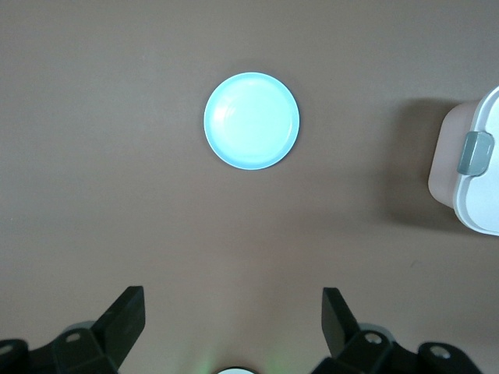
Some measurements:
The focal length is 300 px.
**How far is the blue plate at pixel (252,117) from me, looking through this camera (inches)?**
23.3 in

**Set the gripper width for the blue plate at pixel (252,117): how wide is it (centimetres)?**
18.4 cm

